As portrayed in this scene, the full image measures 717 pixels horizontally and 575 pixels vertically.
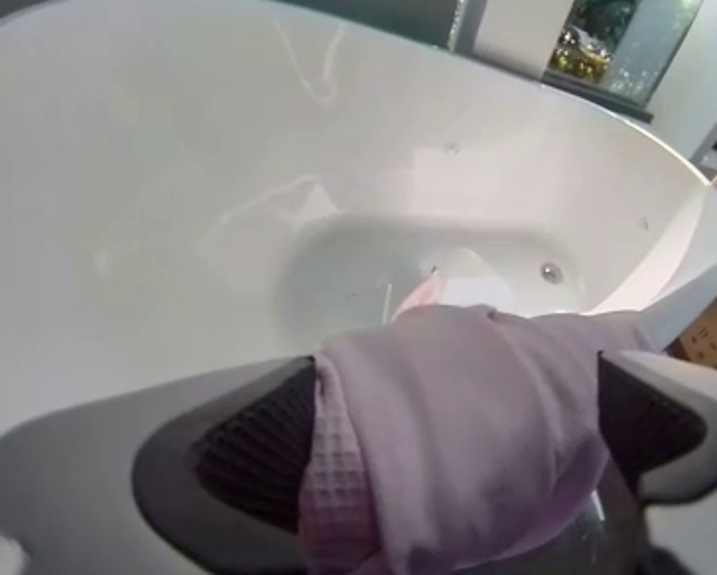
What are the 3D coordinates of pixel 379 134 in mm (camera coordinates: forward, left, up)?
(588, -30, 325)

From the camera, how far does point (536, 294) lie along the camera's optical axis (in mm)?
677

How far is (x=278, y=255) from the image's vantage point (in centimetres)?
68.5

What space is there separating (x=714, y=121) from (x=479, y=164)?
3.180 ft

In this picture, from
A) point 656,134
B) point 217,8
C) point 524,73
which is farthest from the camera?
point 656,134

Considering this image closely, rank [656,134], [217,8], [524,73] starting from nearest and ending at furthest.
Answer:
[217,8] → [524,73] → [656,134]

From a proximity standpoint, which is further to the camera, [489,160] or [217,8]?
[489,160]

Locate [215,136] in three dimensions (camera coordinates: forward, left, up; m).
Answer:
(0.505, 0.275, 0.255)

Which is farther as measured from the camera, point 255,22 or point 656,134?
point 656,134

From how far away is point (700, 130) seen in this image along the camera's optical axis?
0.491 metres

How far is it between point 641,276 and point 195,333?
0.972m

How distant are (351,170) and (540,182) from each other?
504 millimetres

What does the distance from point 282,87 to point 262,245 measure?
32.3 cm

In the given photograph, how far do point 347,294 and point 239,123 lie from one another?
404mm

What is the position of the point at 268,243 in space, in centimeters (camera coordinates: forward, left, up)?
(66.7, 19.7, 9.1)

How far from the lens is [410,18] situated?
53.2 centimetres

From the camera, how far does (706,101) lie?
0.425 m

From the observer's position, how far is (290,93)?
501 mm

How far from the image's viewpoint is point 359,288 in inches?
26.64

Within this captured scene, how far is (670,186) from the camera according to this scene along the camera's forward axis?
41.6cm

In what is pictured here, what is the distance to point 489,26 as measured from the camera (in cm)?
41.6

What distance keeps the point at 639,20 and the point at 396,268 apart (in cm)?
127.6
